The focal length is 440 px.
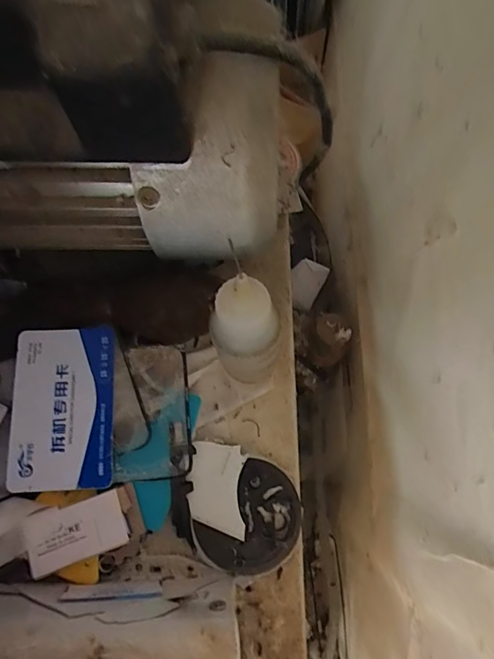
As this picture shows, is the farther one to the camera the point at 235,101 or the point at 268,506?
the point at 268,506

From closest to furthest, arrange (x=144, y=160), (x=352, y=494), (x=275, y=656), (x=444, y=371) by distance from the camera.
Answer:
1. (x=144, y=160)
2. (x=444, y=371)
3. (x=275, y=656)
4. (x=352, y=494)

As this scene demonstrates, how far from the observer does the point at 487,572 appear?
0.17 meters

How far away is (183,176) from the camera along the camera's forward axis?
17.2 centimetres

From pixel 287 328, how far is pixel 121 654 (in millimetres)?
178

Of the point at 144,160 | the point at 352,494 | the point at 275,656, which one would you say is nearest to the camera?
the point at 144,160

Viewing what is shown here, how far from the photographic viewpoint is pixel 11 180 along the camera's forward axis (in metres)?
0.18

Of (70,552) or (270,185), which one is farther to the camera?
(70,552)

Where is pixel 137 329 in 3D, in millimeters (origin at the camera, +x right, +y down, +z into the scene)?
(-62, 0, 252)

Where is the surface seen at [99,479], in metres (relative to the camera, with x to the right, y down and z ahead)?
(-0.077, 0.079, 0.233)

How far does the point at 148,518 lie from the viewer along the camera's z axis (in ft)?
0.77

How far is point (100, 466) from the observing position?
0.768 ft

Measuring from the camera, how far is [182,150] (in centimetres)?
15.9

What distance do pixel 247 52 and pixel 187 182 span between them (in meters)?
0.05

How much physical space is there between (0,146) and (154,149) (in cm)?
5.6

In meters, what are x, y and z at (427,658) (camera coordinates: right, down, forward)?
(0.091, 0.167, 0.226)

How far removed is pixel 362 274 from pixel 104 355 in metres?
0.20

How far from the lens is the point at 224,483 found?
0.797 feet

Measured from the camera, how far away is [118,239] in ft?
0.68

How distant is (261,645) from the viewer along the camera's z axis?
23.1 cm

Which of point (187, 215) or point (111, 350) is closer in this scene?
point (187, 215)

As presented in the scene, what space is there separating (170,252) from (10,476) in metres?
0.14
